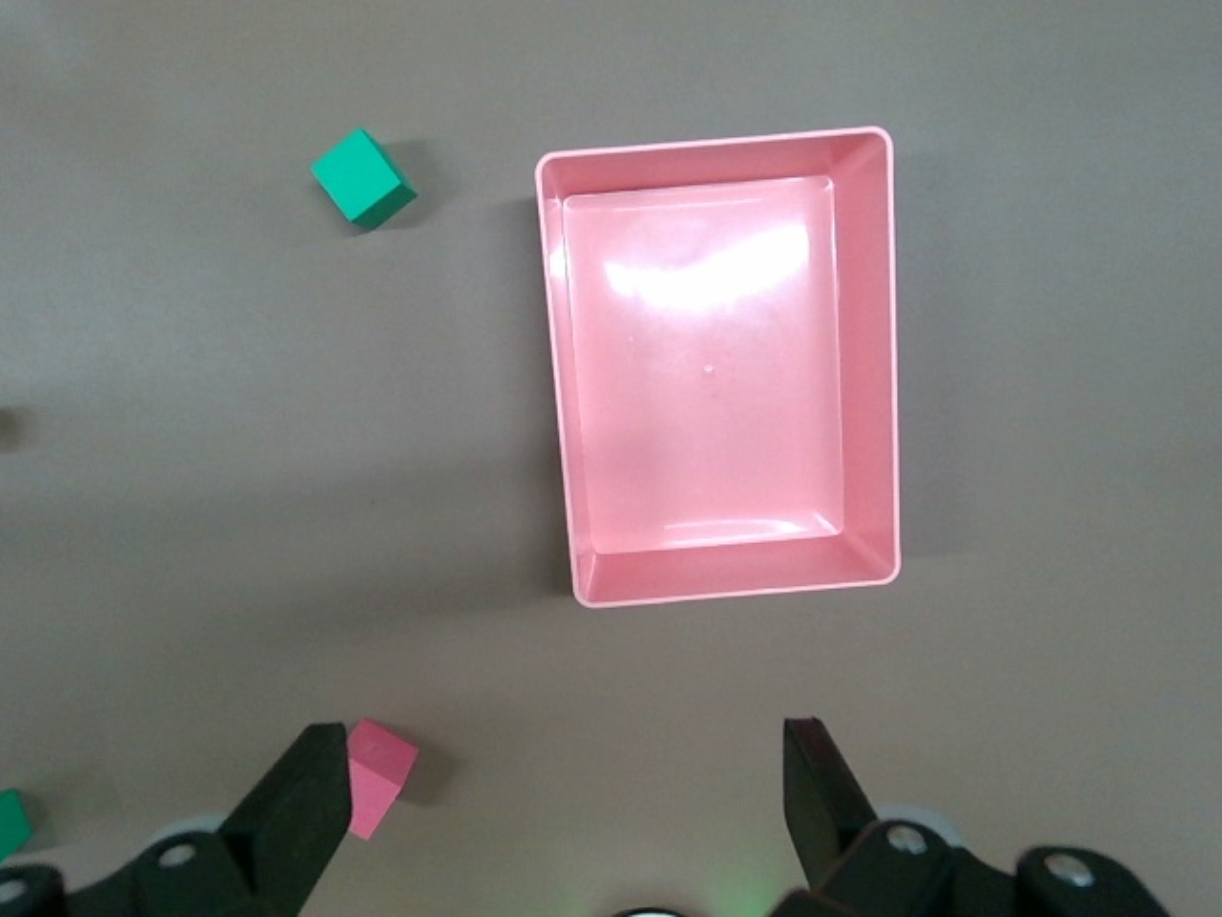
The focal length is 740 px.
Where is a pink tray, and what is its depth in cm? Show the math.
Pixel: (718, 272)
Edges: (712, 142), (747, 593)
Span in pixels = sqrt((747 - 712)**2 + (593 - 142)**2) = 452 px
True span ~ 33.4 cm
Depth = focal length * true span / span in pixels = 740 * 33.4 / 452 = 54.7 cm
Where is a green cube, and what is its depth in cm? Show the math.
Pixel: (354, 172)
Edges: (335, 203), (390, 160)
Span in pixels = sqrt((390 - 335)**2 + (203 - 160)**2) = 70 px
True span ~ 5.3 cm
Depth = focal length * true span / span in pixels = 740 * 5.3 / 70 = 56.0 cm
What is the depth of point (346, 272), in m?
0.603
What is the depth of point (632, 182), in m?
0.574
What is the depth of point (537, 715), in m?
0.683
